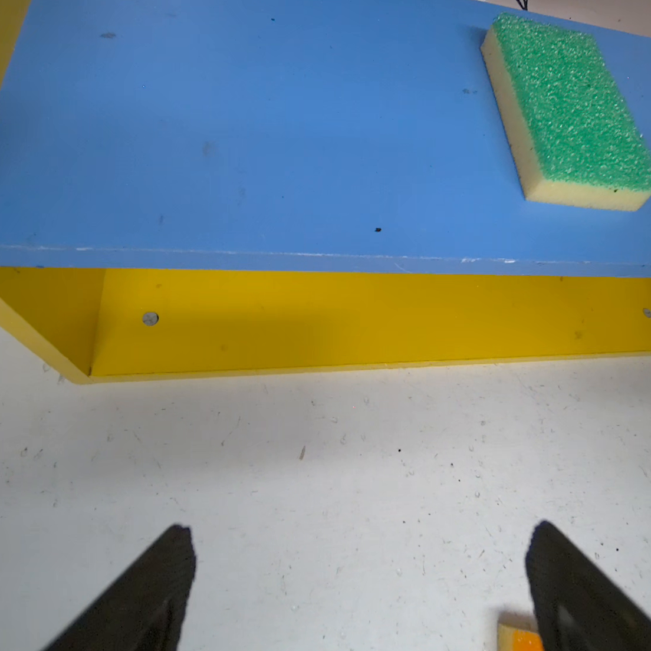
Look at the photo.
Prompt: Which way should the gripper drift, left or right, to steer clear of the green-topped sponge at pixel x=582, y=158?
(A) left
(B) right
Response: (A) left

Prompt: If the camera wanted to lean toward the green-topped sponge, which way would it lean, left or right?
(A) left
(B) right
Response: (B) right

